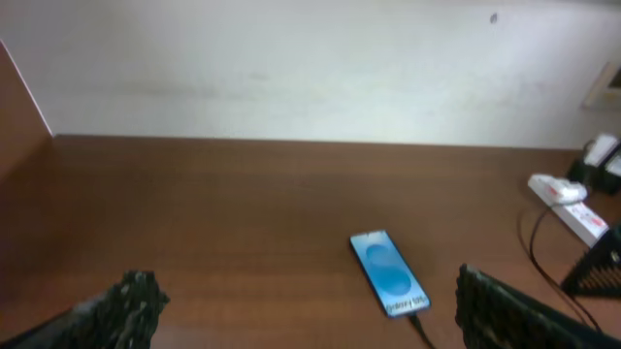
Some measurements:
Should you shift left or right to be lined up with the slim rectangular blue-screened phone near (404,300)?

right

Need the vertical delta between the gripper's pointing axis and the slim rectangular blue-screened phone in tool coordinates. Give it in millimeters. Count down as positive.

308

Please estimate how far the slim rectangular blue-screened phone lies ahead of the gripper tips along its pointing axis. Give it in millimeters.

274

